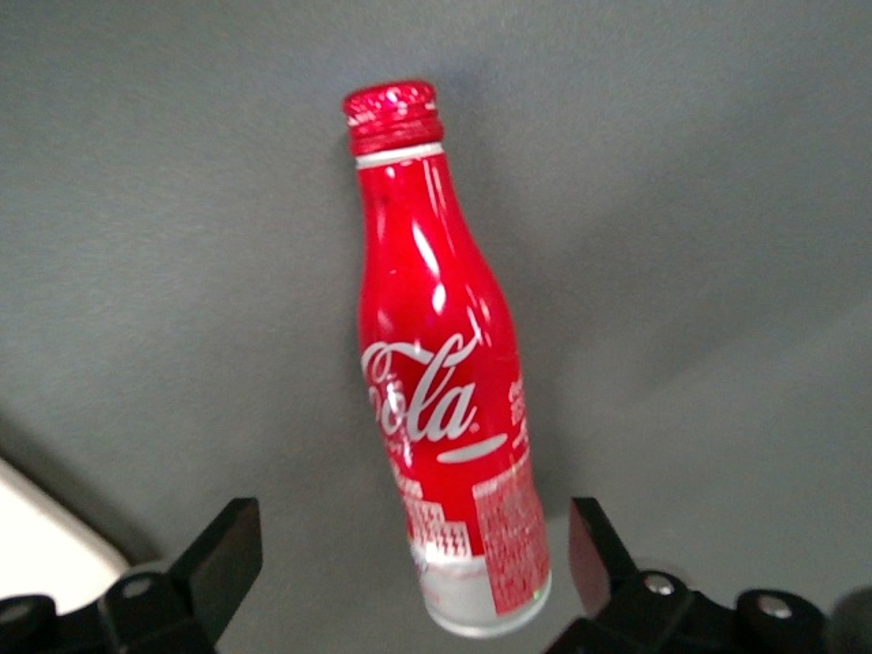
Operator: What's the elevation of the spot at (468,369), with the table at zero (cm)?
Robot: 4.8
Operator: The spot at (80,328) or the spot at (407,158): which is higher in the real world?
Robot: spot at (407,158)
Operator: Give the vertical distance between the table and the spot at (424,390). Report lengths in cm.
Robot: 4.8
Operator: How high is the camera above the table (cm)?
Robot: 18.9
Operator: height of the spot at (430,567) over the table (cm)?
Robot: 4.6
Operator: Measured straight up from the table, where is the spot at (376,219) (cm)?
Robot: 3.5
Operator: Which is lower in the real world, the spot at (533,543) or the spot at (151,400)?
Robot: spot at (151,400)
